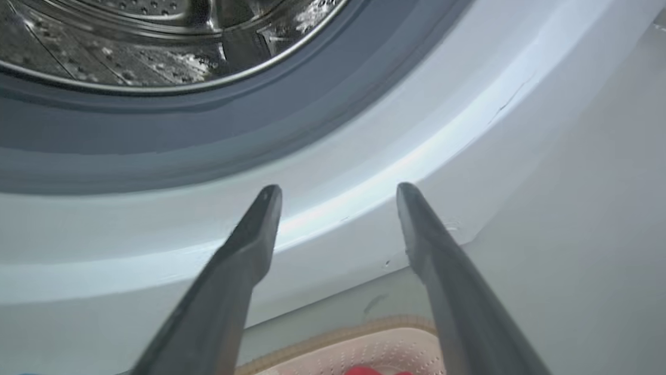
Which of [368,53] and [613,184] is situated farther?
[613,184]

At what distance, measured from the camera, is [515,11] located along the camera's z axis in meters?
0.155

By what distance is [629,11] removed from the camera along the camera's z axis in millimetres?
155

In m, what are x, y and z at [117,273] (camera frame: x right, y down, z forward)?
(-0.154, 0.061, 0.214)

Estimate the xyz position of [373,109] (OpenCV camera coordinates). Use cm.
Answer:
(2.5, -4.9, 18.2)

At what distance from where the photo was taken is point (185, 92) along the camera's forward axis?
220mm

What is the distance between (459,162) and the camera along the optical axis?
229 mm

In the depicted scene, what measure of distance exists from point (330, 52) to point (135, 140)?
0.134 metres

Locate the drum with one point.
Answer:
(115, 22)

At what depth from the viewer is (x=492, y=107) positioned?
20.6 centimetres

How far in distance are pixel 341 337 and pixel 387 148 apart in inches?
7.44

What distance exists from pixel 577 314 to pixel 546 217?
0.564ft

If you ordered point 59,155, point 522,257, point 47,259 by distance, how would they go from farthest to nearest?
point 522,257
point 47,259
point 59,155

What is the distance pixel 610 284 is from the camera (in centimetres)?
44.6

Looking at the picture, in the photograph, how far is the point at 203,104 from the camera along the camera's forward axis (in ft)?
0.702

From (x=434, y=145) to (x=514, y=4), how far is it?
0.104 metres

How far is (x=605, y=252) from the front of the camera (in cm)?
47.8

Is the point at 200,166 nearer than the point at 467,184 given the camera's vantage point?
Yes
